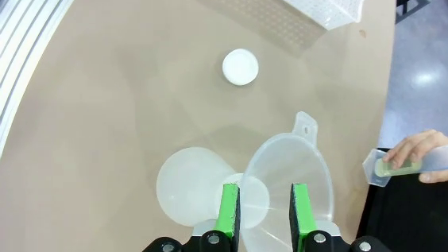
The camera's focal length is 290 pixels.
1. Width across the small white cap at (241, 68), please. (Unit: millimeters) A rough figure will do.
53 mm
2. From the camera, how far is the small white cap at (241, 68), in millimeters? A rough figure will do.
418 mm
